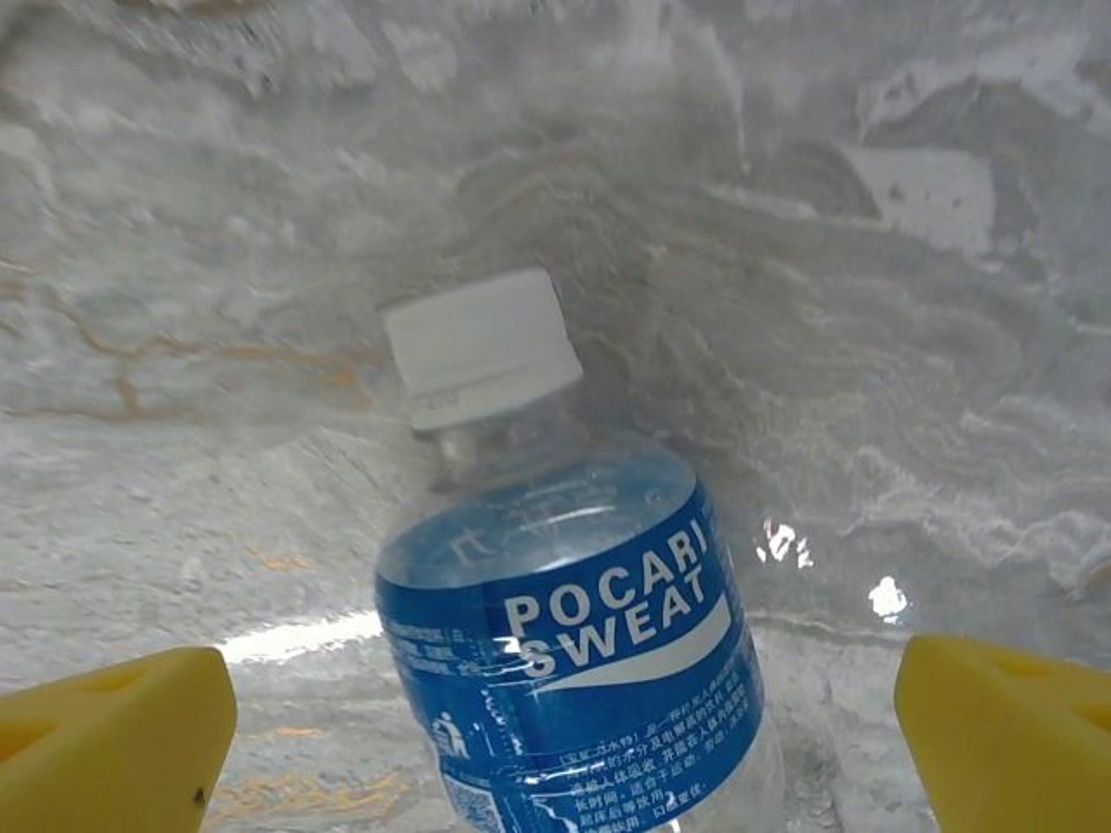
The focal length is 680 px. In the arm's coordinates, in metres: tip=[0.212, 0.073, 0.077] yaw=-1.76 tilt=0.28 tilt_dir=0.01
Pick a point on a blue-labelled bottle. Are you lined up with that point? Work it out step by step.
Blue-labelled bottle: at (561, 608)
Spot straight below the gripper: (567, 655)
Error right in the image ≈ 0.000 m
Error up in the image ≈ 0.007 m
Image right, in the arm's axes = (cos(yaw), sin(yaw)) = (cos(-1.76), sin(-1.76)) = (-0.188, -0.982)
Image up, in the arm's axes = (-sin(yaw), cos(yaw)) = (0.982, -0.188)
Move = error right × image right + error up × image up = 0.000 × (-0.188, -0.982) + 0.007 × (0.982, -0.188) = (0.007, -0.001) m
Target = tip + move = (0.212, 0.073) + (0.007, -0.001) = (0.219, 0.072) m
Distance to move = √(0.007² + (-0.001)²) = 0.007 m
Lined up (within 0.02 m)? 0.007 < 0.02, so yes
